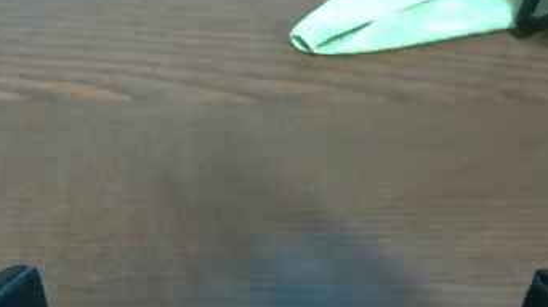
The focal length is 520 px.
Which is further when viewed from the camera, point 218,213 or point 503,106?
point 503,106

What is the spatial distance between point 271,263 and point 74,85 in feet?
0.547

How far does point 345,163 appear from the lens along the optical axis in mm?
297

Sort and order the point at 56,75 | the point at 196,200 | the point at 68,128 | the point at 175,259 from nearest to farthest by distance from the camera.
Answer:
the point at 175,259, the point at 196,200, the point at 68,128, the point at 56,75

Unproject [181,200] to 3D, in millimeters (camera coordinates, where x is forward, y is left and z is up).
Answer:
(272, 47, -24)

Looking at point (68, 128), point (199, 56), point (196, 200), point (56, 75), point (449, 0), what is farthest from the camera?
point (449, 0)

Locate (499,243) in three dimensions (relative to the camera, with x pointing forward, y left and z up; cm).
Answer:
(27.2, -11.7, -4.7)

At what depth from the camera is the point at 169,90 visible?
324mm

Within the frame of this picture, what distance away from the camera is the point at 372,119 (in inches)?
12.70

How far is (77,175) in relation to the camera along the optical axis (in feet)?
0.907

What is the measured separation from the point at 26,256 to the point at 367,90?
219 mm

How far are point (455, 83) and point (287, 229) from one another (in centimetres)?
16.8

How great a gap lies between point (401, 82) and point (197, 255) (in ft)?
0.598

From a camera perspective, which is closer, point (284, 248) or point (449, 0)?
point (284, 248)

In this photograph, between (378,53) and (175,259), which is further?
(378,53)

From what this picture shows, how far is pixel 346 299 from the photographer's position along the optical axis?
24.4cm

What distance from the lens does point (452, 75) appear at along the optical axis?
1.170 ft

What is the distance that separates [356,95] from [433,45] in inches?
3.47

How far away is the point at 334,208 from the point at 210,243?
0.220 feet

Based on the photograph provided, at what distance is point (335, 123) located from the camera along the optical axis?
0.318 metres

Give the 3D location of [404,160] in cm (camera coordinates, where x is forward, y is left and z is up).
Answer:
(30.3, -7.6, -0.4)

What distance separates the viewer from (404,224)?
274 millimetres

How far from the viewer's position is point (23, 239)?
0.250 meters
